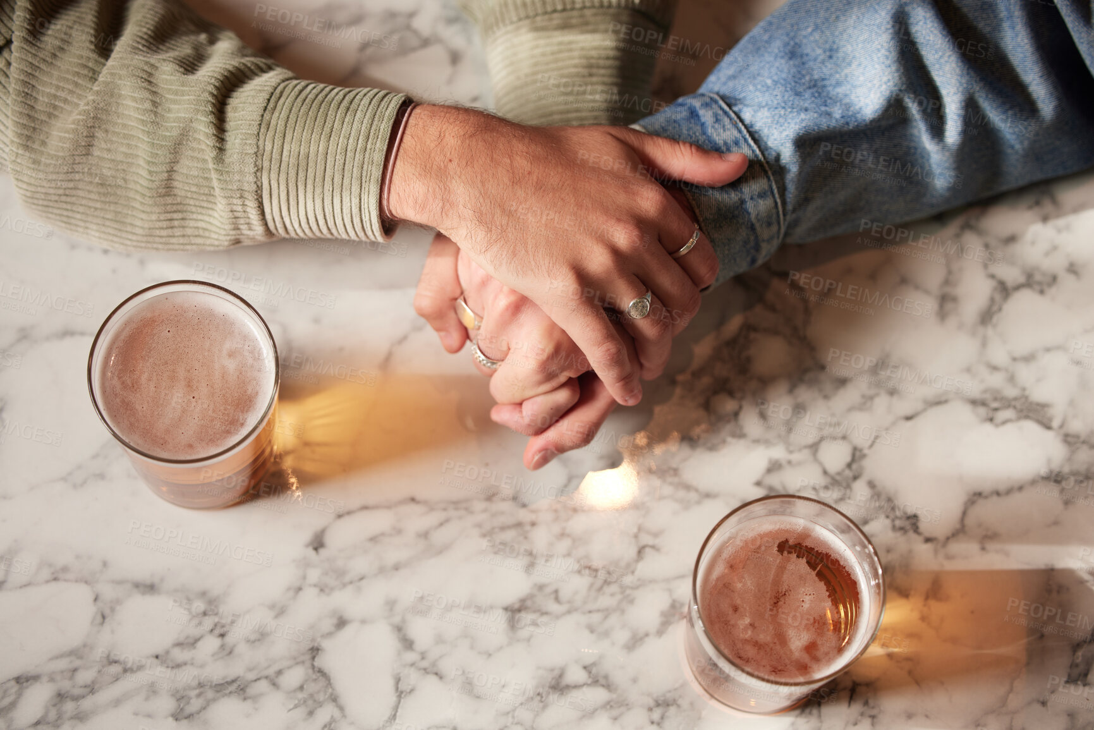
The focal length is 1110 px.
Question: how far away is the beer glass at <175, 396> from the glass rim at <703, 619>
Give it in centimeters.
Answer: 25.9 centimetres

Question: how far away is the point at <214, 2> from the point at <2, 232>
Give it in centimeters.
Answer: 17.1 centimetres

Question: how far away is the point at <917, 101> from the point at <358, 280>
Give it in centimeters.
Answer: 29.8 centimetres

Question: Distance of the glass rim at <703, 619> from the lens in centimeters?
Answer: 49.8 centimetres

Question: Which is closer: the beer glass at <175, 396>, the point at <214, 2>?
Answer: the beer glass at <175, 396>

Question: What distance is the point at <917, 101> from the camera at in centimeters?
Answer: 54.6 centimetres

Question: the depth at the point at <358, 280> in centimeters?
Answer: 59.3 centimetres

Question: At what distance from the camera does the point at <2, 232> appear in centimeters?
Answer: 58.3 centimetres

